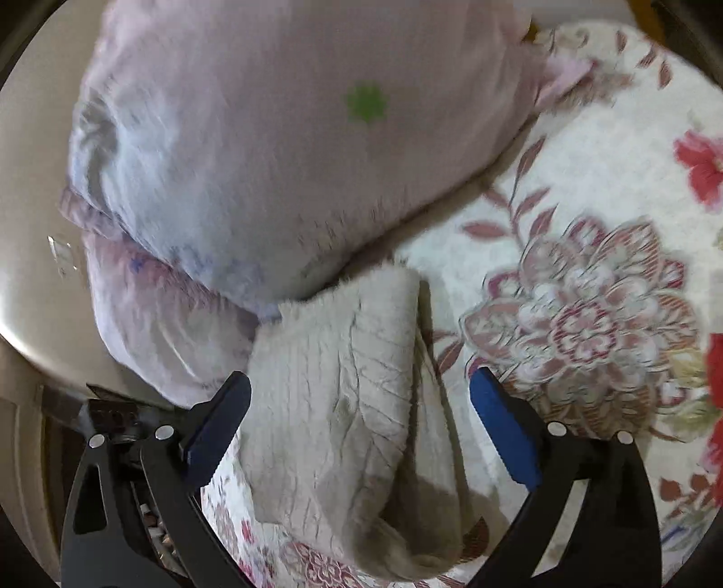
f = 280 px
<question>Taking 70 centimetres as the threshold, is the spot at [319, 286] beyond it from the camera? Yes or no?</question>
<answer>no</answer>
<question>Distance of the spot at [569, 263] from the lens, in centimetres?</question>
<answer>The depth is 12 centimetres.</answer>
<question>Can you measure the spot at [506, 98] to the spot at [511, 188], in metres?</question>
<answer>approx 0.06 metres</answer>
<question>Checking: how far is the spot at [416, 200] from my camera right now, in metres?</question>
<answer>0.19 metres from the camera.</answer>
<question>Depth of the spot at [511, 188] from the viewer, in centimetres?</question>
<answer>I'd say 16 centimetres.</answer>
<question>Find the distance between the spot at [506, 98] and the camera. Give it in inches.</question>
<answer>Maybe 5 inches.</answer>
